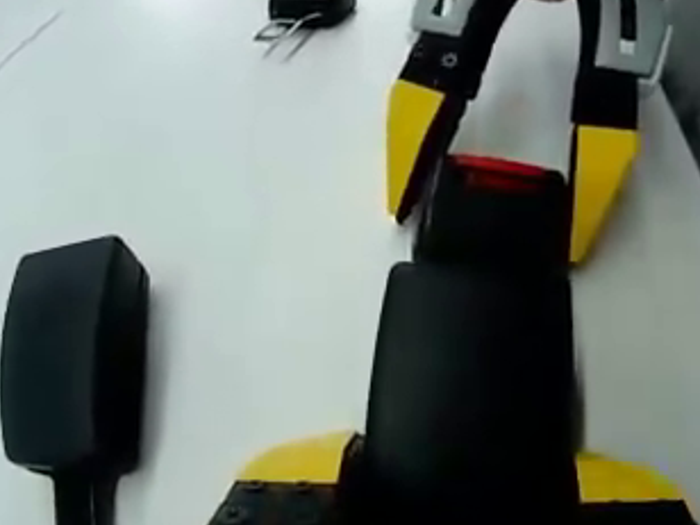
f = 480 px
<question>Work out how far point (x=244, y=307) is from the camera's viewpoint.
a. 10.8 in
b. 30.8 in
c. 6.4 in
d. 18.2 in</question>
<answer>c.</answer>
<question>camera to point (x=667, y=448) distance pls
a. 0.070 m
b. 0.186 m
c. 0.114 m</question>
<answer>c.</answer>
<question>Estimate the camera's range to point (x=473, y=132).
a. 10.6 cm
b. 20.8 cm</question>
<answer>b.</answer>
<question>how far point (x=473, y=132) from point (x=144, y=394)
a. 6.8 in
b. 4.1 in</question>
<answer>a.</answer>
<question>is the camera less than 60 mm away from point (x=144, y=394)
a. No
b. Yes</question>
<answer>a.</answer>
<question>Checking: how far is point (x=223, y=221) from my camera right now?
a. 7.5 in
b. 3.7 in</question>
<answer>a.</answer>
